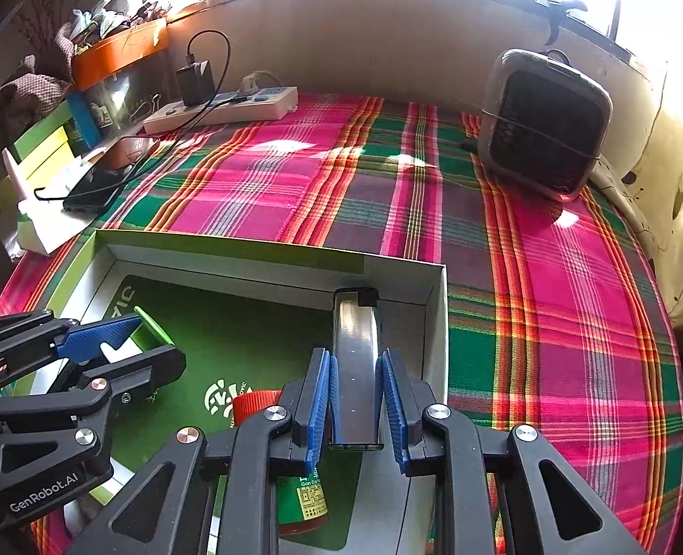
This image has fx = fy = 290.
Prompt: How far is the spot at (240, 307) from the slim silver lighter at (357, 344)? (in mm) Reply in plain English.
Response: The distance of the spot at (240, 307) from the slim silver lighter at (357, 344) is about 73 millimetres.

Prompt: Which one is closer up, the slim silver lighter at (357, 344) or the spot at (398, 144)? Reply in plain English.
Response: From the camera's viewpoint, the closer of the slim silver lighter at (357, 344) and the spot at (398, 144) is the slim silver lighter at (357, 344).

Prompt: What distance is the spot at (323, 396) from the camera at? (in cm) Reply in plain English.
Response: Along the camera's viewing axis, the spot at (323, 396) is 9.8 centimetres out.

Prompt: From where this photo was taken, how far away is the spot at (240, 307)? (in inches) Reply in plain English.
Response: In this image, the depth of the spot at (240, 307) is roughly 6.2 inches.

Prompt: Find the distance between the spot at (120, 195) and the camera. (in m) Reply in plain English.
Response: The spot at (120, 195) sits 0.249 metres from the camera.

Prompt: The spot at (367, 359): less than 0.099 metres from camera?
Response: no

